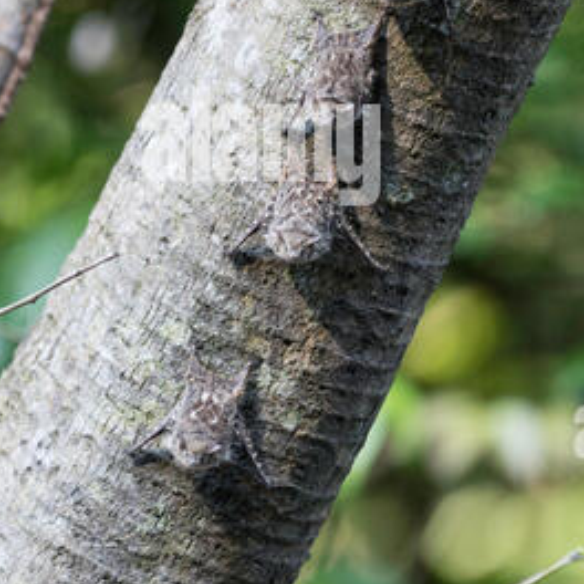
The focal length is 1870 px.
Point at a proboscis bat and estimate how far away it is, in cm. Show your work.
Location: (202, 425)
Endpoints: (136, 463), (251, 368)
Span in pixels = √((251 − 136)² + (463 − 368)²) = 149 px
Real span ≈ 5.5 cm
Distance from the camera = focal length × real span ÷ span in pixels = 1870 × 5.5 ÷ 149 = 69.0 cm
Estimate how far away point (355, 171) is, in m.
0.681
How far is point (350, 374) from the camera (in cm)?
70.7
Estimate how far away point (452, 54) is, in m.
0.673
